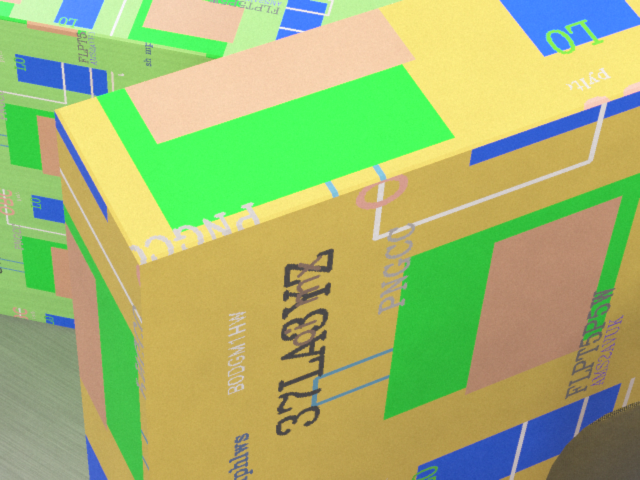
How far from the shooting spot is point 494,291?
505 millimetres

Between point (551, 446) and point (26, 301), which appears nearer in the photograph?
point (551, 446)

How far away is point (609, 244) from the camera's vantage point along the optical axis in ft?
1.691

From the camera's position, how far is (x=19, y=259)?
2.427 ft

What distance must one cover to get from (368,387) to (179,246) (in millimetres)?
108

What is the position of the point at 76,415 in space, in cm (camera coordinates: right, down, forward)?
(-10.1, 7.3, 74.3)

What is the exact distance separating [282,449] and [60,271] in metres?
0.250

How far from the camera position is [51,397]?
0.748 metres

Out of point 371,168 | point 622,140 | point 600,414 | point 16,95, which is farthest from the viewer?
point 16,95

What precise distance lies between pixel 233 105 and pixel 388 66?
0.043 metres

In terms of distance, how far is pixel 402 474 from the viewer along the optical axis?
22.11 inches

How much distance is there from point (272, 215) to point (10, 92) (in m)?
0.258

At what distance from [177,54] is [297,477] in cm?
17.2

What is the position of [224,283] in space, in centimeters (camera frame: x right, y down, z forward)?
(-2.4, 1.1, 44.1)

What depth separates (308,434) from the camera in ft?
1.690

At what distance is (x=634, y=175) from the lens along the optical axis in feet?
1.620

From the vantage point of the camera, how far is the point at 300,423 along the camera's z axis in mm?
508

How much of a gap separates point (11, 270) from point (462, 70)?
332mm

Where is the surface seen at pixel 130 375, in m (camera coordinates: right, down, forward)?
(-0.050, 0.036, 0.470)

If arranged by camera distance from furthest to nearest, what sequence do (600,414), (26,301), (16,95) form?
(26,301) → (16,95) → (600,414)

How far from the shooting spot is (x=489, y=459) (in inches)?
22.93

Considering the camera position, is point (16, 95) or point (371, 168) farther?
point (16, 95)
